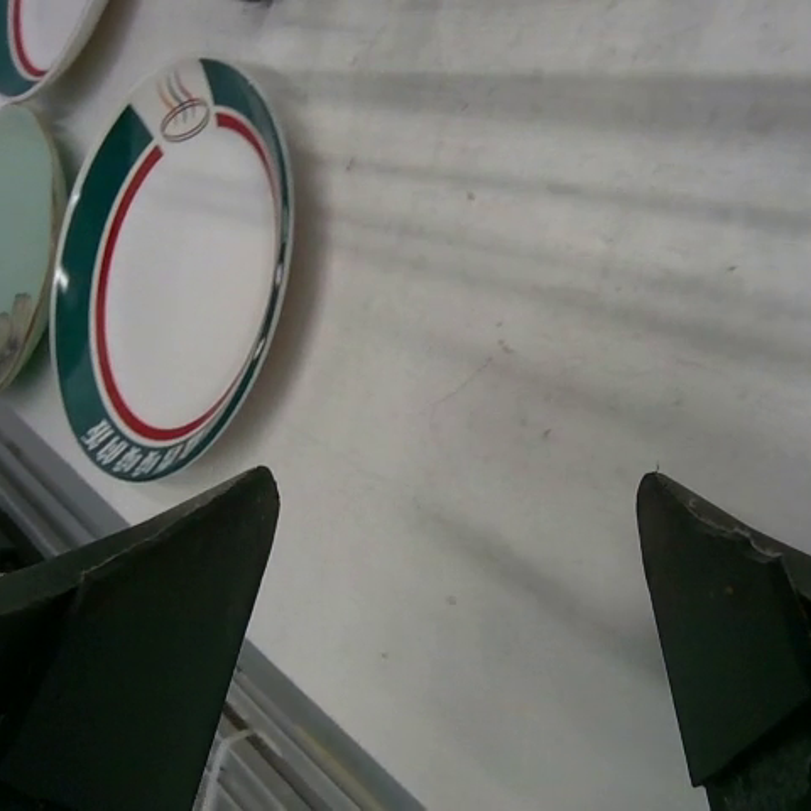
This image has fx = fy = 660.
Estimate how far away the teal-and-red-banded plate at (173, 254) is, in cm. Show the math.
Actual size ≈ 19.4 cm
Edges: (124, 478), (217, 61)
Size in pixels = sqrt((217 - 124)^2 + (478 - 61)^2) = 427 px
Distance from the camera = focal length * actual size / size in pixels = 660 * 19.4 / 427 = 30.0 cm
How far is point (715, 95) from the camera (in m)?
0.185
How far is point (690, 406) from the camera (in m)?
0.182
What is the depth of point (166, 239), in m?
0.335
